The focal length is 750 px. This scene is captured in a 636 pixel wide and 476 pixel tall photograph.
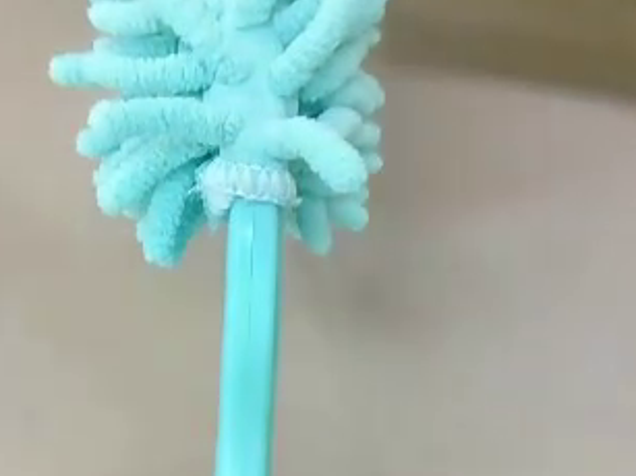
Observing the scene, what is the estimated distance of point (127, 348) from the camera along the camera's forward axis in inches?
17.66

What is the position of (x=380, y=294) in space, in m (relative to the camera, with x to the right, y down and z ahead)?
(0.036, 0.032, 0.430)

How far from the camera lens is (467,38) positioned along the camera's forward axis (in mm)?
453

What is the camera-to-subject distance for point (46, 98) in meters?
0.496

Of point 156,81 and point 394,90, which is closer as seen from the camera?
point 156,81

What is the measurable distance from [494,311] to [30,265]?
0.296 meters

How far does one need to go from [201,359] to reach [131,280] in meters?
0.068

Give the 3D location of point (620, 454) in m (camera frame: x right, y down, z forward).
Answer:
(0.174, 0.114, 0.388)

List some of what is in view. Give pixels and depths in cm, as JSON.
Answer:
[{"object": "teal duster", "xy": [233, 30], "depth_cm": 13.9}]

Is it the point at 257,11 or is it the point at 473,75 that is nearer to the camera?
the point at 257,11

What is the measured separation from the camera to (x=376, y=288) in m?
0.431

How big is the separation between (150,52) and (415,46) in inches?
13.26

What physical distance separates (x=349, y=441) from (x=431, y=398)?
0.053m

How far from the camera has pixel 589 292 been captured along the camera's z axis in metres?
0.410

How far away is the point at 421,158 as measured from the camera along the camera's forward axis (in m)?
0.442

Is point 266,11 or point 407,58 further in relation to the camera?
point 407,58

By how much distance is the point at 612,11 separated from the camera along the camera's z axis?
0.441 metres

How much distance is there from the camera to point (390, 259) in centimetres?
43.3
